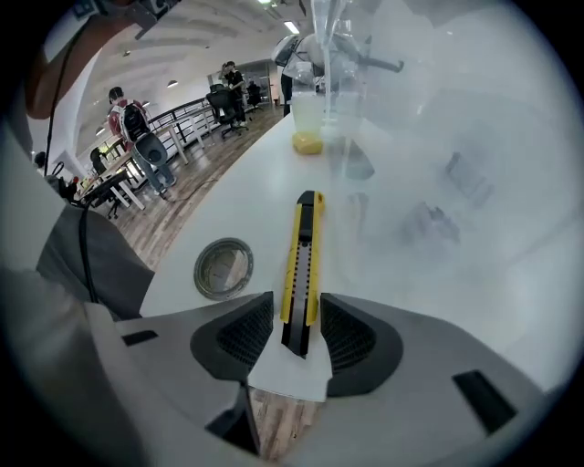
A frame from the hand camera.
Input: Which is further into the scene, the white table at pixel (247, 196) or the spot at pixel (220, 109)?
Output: spot at pixel (220, 109)
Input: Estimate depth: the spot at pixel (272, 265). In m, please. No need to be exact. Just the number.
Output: 0.13
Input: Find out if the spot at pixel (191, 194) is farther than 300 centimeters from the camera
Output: No.
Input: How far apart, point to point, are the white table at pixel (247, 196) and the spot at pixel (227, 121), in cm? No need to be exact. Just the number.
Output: 302
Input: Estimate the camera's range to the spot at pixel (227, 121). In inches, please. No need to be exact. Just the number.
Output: 82
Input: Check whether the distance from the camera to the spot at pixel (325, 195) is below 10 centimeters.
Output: No.
